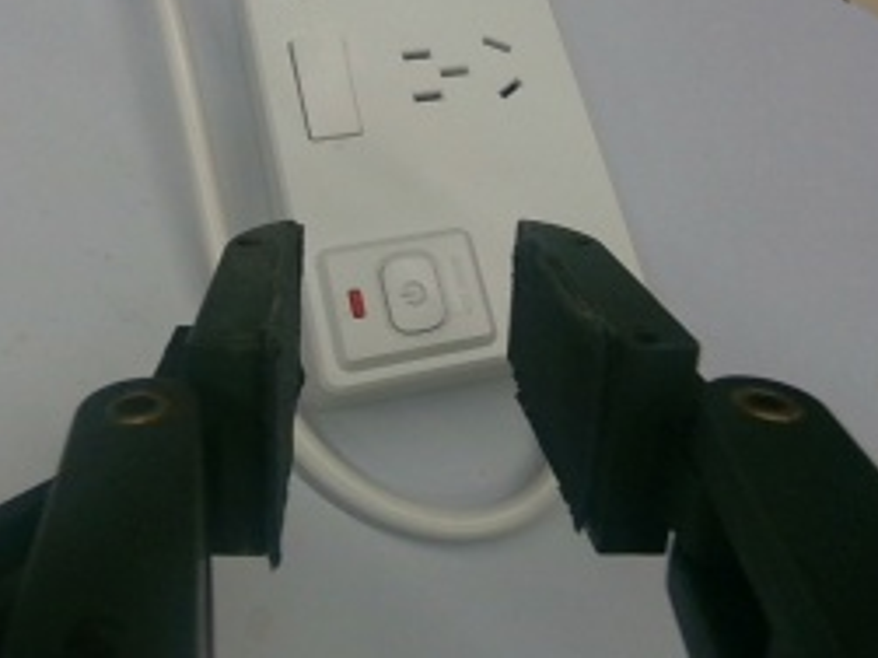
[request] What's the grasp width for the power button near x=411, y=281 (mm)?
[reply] ~13 mm
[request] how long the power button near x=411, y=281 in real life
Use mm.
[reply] ~19 mm
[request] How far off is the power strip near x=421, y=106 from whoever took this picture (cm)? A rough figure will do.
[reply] ~20 cm
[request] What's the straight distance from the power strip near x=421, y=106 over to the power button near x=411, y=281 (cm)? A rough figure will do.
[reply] ~5 cm
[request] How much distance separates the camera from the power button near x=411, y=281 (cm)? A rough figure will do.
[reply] ~18 cm
